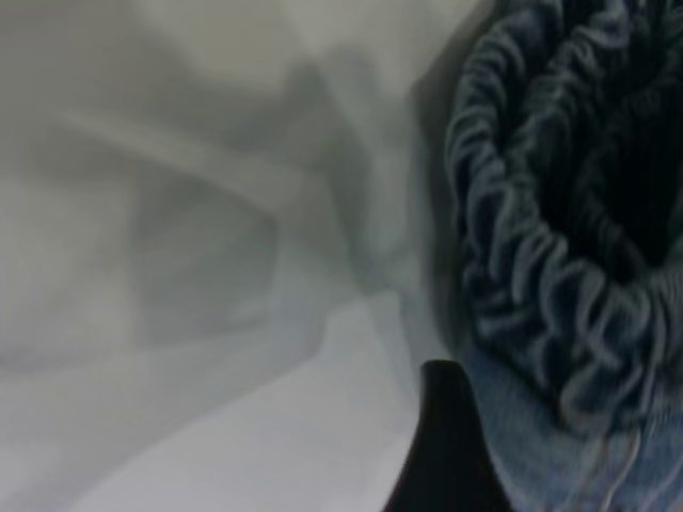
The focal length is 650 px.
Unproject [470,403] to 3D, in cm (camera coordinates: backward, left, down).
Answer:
(-10.8, -2.0, 2.3)

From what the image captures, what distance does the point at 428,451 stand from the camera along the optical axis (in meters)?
0.093

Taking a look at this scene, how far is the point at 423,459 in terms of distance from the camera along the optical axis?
0.300 feet

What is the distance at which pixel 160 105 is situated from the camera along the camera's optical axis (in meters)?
0.125

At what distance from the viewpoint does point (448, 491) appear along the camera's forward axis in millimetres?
84

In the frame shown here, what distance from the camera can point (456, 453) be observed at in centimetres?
9.3

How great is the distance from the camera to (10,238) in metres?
0.115

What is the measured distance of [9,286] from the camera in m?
0.117

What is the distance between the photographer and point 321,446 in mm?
183

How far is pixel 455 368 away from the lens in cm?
12.0

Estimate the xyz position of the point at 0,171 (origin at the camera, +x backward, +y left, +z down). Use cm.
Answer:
(-11.1, 5.8, -1.6)

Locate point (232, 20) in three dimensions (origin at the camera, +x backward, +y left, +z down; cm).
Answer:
(-13.0, 2.3, -4.8)
